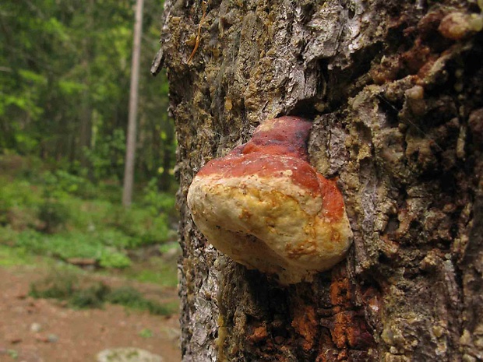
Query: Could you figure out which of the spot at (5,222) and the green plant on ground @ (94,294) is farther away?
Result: spot at (5,222)
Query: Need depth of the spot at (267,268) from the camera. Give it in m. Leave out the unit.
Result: 1.55
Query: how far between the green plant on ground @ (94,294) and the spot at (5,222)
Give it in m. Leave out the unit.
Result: 1.67
